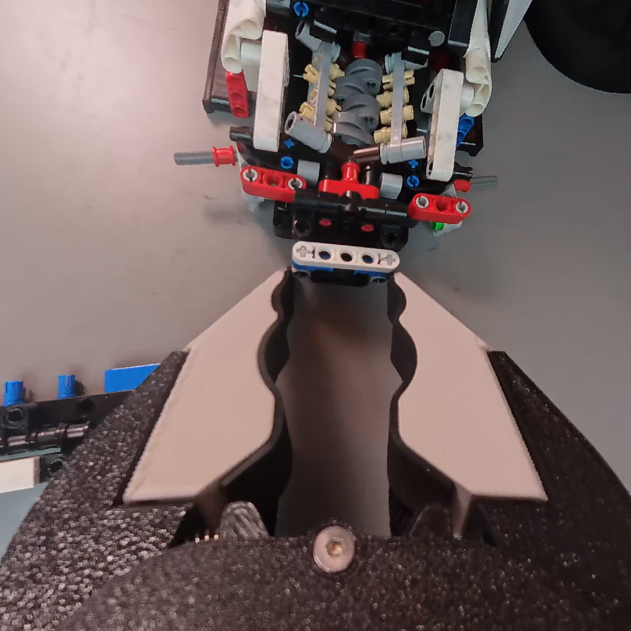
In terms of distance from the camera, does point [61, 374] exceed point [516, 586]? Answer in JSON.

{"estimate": true}

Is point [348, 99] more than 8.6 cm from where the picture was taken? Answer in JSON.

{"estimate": true}

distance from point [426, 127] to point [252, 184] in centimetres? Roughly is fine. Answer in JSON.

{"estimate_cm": 7}

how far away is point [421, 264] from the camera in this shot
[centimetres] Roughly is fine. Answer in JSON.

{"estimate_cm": 16}

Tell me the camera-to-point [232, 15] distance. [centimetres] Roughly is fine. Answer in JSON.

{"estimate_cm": 13}

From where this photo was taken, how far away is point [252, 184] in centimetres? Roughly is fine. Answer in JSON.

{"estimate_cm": 13}

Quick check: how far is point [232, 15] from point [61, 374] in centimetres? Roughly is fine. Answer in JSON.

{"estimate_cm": 14}

